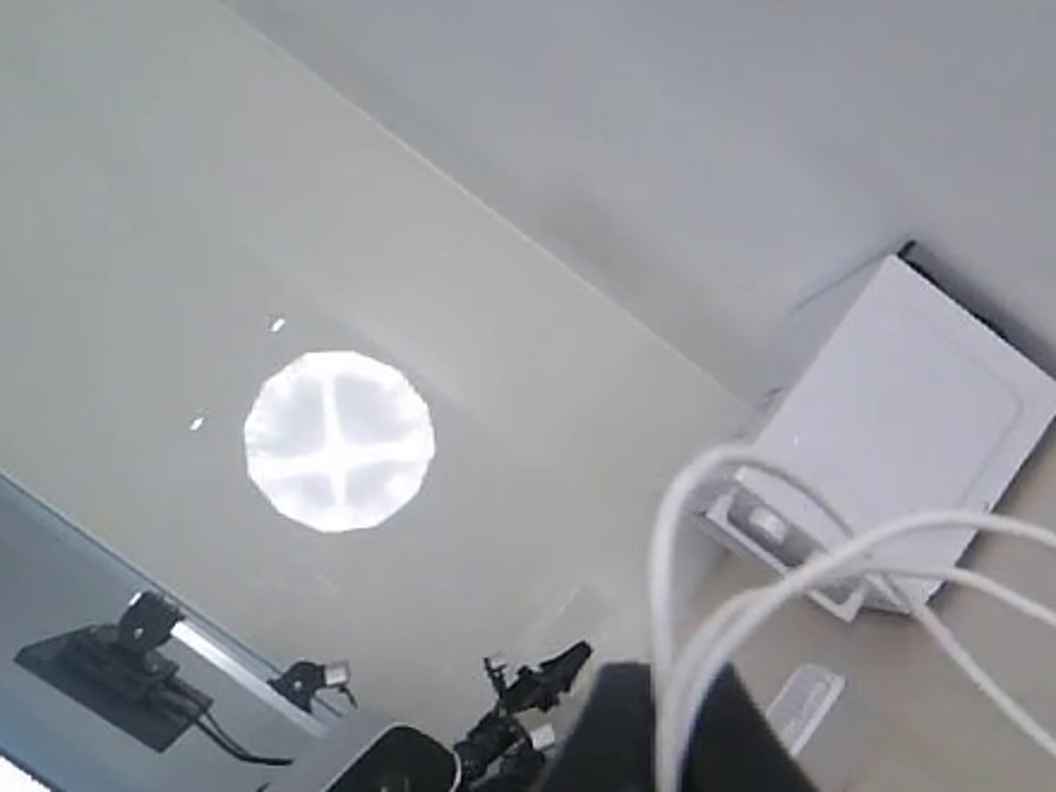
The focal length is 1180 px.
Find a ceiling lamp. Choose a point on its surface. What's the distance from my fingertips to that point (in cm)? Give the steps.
Where the fingertips would meet: pixel (660, 750), depth ≈ 12.0 cm
Ceiling lamp: pixel (337, 438), depth ≈ 218.5 cm
Ahead = object depth - fingertip depth = 218.5 - 12.0 = 206.5 cm
Right of the fingertips ≈ -57.1 cm
Down from the fingertips ≈ 0.2 cm
Distance = sqrt(ahead^2 + right^2 + down^2) = sqrt(206.5^2 + (-57.1)^2 + 0.2^2) = 214.2 cm
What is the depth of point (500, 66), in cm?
164.7
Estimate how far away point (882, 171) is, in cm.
123.1
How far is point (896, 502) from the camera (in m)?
1.266
